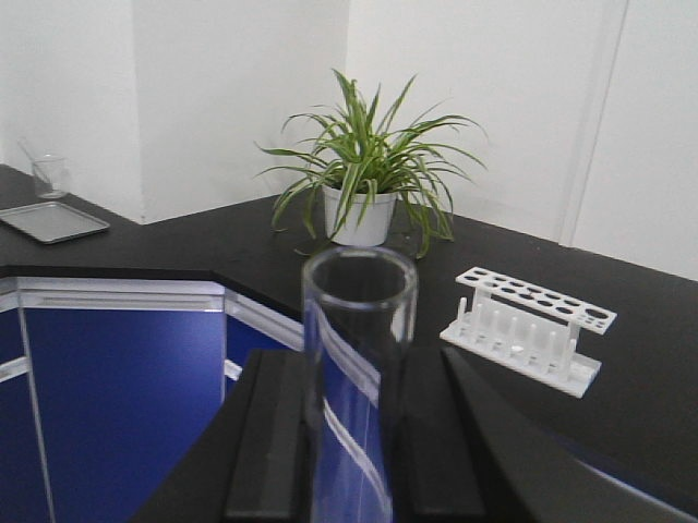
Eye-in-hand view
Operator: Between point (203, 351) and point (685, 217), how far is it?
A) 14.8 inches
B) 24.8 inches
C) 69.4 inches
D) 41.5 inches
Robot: D
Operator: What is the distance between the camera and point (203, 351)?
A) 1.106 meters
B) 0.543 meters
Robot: A
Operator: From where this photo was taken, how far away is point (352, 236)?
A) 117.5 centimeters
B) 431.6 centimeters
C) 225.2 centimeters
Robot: A
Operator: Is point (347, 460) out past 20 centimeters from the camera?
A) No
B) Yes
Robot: A
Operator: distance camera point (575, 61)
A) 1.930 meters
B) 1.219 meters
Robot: B
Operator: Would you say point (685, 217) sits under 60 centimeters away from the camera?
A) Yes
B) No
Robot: B
